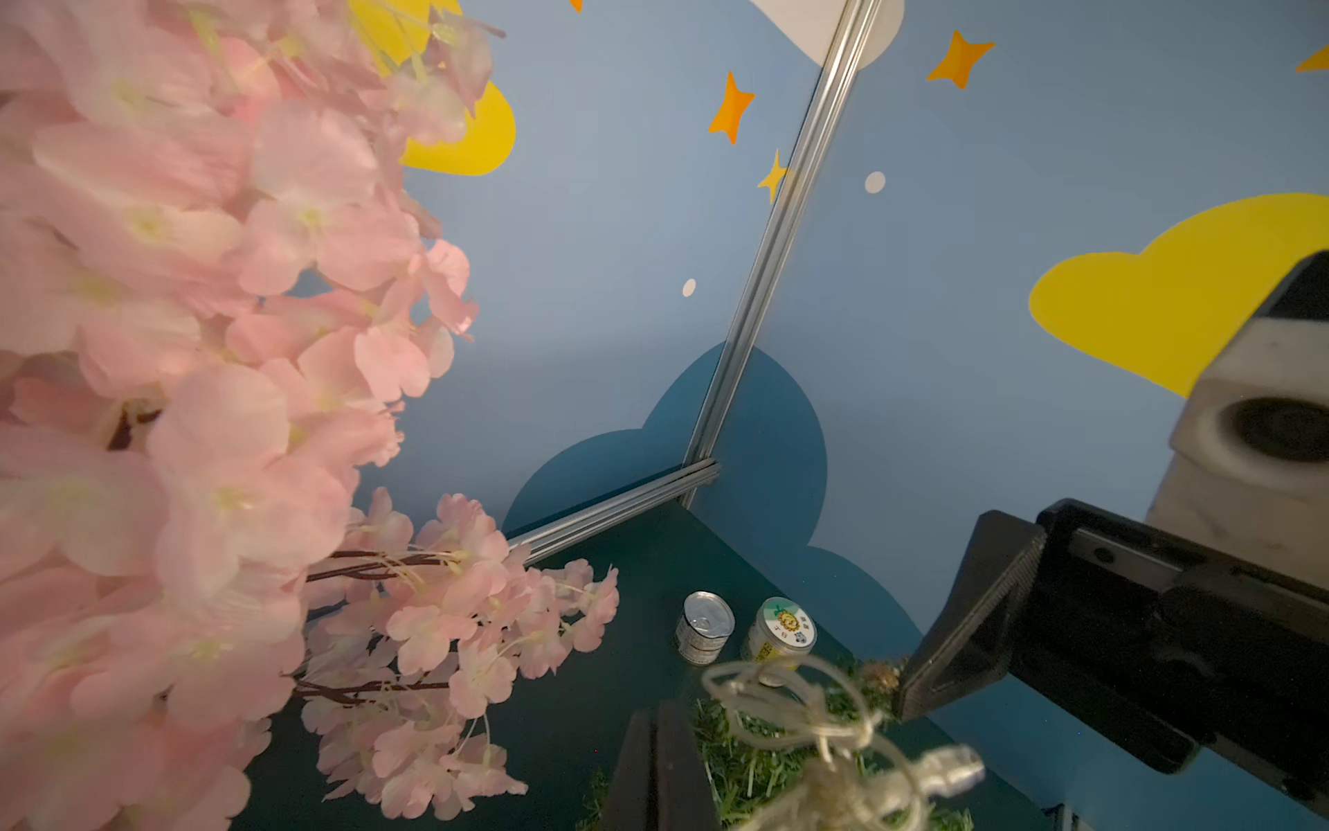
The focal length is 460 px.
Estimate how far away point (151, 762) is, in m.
0.117
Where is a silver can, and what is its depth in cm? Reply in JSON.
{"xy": [703, 630], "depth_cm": 62.4}
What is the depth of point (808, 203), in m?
0.667
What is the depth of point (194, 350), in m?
0.096
